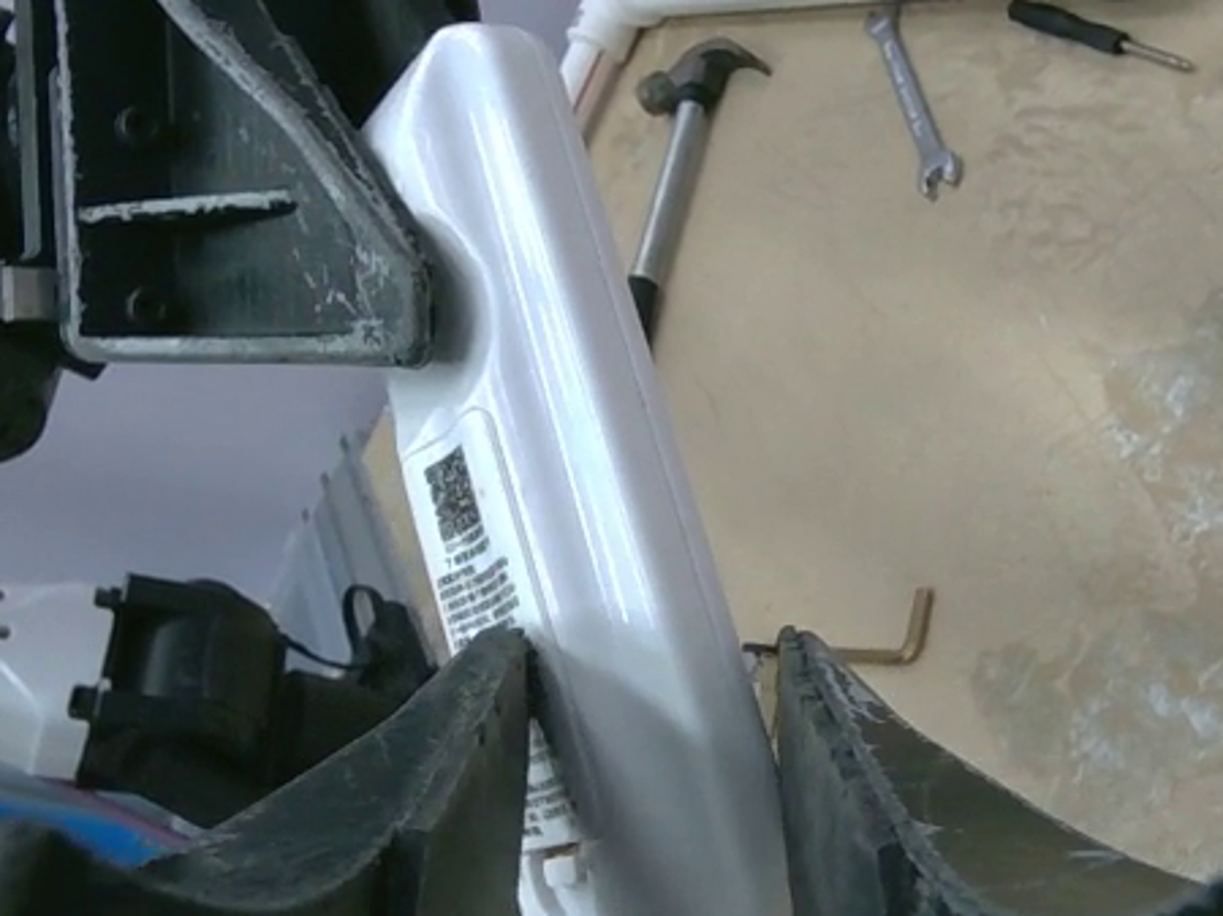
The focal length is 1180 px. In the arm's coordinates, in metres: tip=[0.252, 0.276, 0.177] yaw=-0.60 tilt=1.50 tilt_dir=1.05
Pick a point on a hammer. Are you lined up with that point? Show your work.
Hammer: pixel (680, 93)
Going straight down, the gripper lands at: (659, 659)
Offset right in the picture: about -0.147 m
Offset up in the picture: about 0.382 m
Picture right, in the arm's axes = (cos(yaw), sin(yaw)) = (cos(-0.60), sin(-0.60)) = (0.825, -0.565)
Picture up, in the arm's axes = (-sin(yaw), cos(yaw)) = (0.565, 0.825)
Move = offset right * picture right + offset up * picture up = -0.147 * (0.825, -0.565) + 0.382 * (0.565, 0.825) = (0.095, 0.398) m
Target = tip + move = (0.252, 0.276) + (0.095, 0.398) = (0.347, 0.674) m
Length of the move = sqrt(0.095^2 + 0.398^2) = 0.409 m
Lined up (within 0.02 m)? 0.409 >= 0.02, so no
